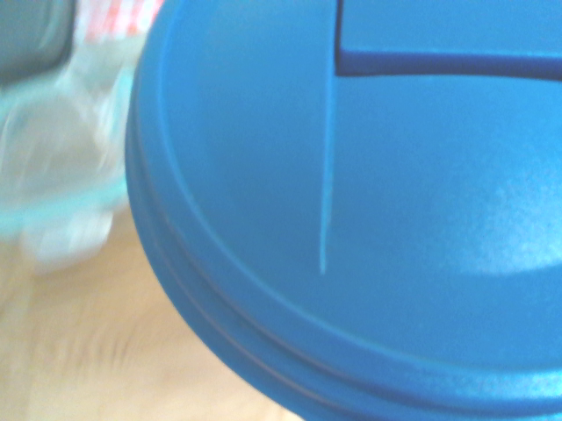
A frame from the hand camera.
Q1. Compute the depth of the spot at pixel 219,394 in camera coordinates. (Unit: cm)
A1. about 34.0 centimeters

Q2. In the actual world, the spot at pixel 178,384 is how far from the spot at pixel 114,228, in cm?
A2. about 13.3 centimeters

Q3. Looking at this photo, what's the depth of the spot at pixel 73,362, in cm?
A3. about 35.7 centimeters

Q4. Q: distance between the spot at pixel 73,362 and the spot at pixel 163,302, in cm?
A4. about 6.9 centimeters

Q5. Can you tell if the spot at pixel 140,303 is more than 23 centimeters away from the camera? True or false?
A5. true

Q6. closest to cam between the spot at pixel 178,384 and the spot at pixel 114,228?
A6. the spot at pixel 178,384

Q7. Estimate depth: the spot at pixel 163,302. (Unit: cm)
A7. about 37.7 centimeters

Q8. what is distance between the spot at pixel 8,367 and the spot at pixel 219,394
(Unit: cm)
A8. about 14.3 centimeters

